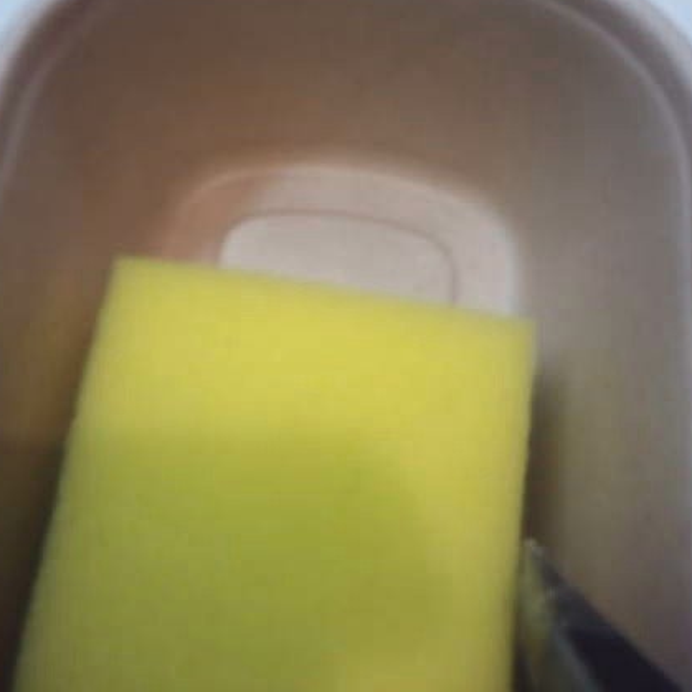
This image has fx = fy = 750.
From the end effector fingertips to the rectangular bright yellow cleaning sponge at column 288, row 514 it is 1.4 cm.
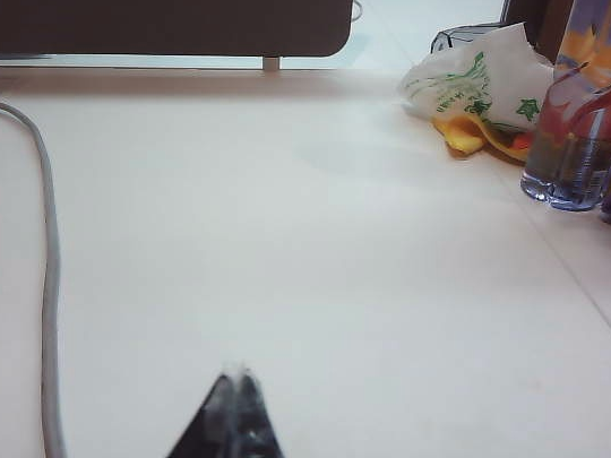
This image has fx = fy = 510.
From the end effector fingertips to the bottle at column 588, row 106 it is 37.6 cm.
